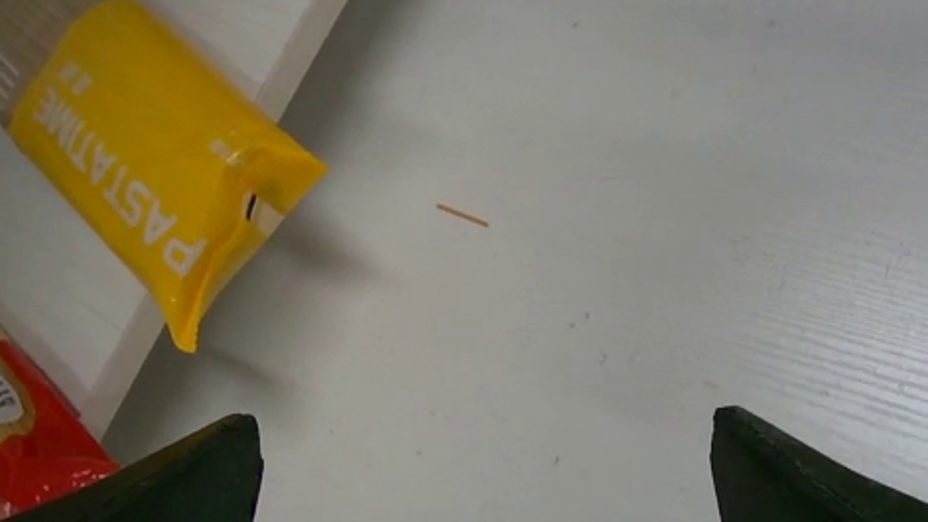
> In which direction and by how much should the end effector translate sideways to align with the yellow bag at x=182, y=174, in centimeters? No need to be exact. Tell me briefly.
Laterally, the yellow bag at x=182, y=174 lies away from the gripper tips by 11 cm left.
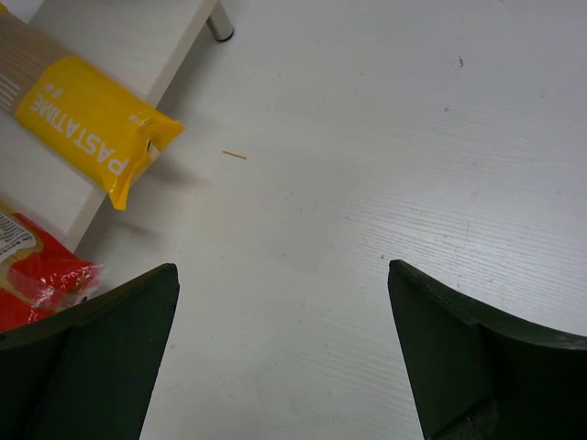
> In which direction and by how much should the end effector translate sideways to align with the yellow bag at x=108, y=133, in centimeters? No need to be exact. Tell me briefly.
Laterally, the yellow bag at x=108, y=133 lies away from the gripper tips by 14 cm left.
